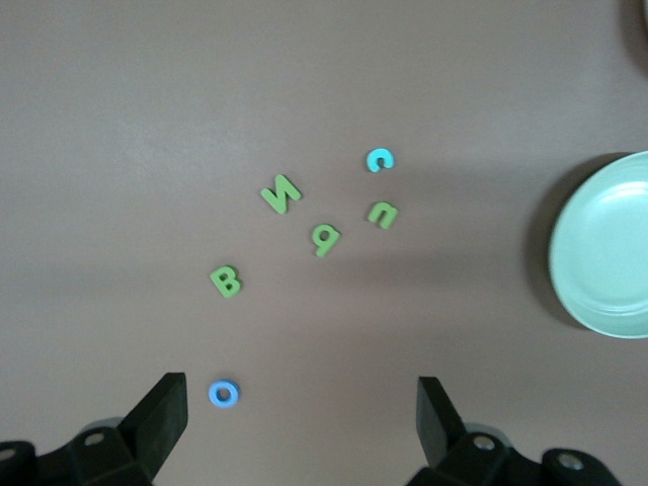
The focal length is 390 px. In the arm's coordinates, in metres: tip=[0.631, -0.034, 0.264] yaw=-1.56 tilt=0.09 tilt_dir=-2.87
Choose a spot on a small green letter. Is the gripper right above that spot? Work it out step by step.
Small green letter: at (325, 235)
Going straight down, the gripper lands at: (311, 263)
Gap right in the image ≈ 0.015 m
Gap up in the image ≈ 0.030 m
Image right, in the arm's axes = (cos(yaw), sin(yaw)) = (cos(-1.56), sin(-1.56)) = (0.011, -1.000)
Image up, in the arm's axes = (-sin(yaw), cos(yaw)) = (1.000, 0.011)
Move = gap right · image right + gap up · image up = 0.015 · (0.011, -1.000) + 0.030 · (1.000, 0.011) = (0.030, -0.015) m
Goal = tip + move = (0.631, -0.034) + (0.030, -0.015) = (0.661, -0.049) m
Distance to move = √(0.030² + (-0.015)²) = 0.034 m
Lined up (within 0.02 m)? 0.034 ≥ 0.02, so no
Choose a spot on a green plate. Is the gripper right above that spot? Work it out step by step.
Green plate: at (599, 238)
Going straight down, the gripper lands at: (311, 263)
Gap right in the image ≈ 0.309 m
Gap up in the image ≈ 0.020 m
Image right, in the arm's axes = (cos(yaw), sin(yaw)) = (cos(-1.56), sin(-1.56)) = (0.011, -1.000)
Image up, in the arm's axes = (-sin(yaw), cos(yaw)) = (1.000, 0.011)
Move = gap right · image right + gap up · image up = 0.309 · (0.011, -1.000) + 0.020 · (1.000, 0.011) = (0.023, -0.309) m
Goal = tip + move = (0.631, -0.034) + (0.023, -0.309) = (0.654, -0.343) m
Distance to move = √(0.023² + (-0.309)²) = 0.310 m
Lined up (within 0.02 m)? 0.310 ≥ 0.02, so no
